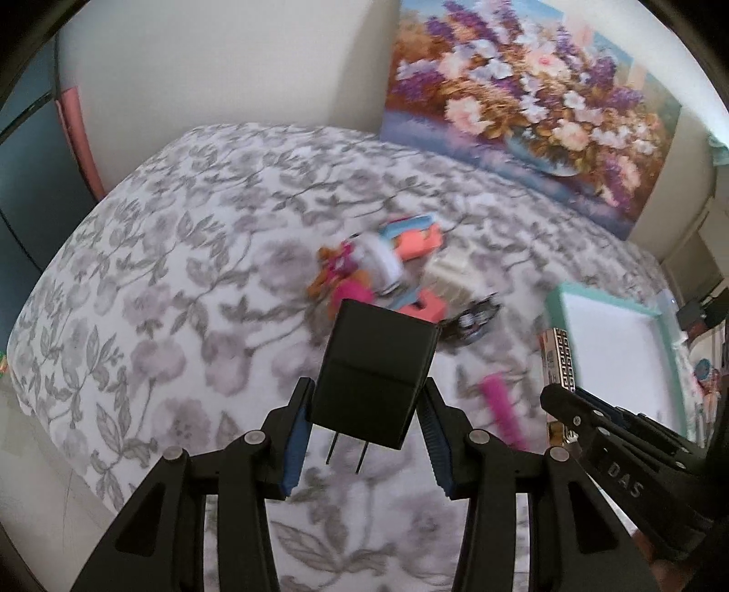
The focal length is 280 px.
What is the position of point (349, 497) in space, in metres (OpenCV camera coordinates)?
(-0.010, 0.134, 0.171)

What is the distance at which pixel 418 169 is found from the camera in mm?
406

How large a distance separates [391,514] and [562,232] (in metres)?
0.467

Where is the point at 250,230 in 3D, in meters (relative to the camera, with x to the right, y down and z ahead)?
(-0.134, -0.098, 0.302)

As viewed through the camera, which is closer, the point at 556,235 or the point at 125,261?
the point at 125,261

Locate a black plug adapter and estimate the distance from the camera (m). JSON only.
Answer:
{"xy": [376, 376], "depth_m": 0.099}

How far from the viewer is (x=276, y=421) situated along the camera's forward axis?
0.276 ft

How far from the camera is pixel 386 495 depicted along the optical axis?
0.174m

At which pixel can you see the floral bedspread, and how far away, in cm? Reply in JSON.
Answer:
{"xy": [151, 292], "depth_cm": 24.7}

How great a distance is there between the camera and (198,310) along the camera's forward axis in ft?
0.791

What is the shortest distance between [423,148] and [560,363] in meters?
0.455

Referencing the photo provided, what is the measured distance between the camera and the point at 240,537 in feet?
0.130

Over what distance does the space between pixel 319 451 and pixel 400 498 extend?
7.1cm

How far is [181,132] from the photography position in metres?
0.558

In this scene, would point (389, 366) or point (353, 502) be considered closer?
point (389, 366)

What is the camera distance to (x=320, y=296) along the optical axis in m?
0.261

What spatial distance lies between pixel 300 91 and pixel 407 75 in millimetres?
248

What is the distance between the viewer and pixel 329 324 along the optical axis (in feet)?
0.806
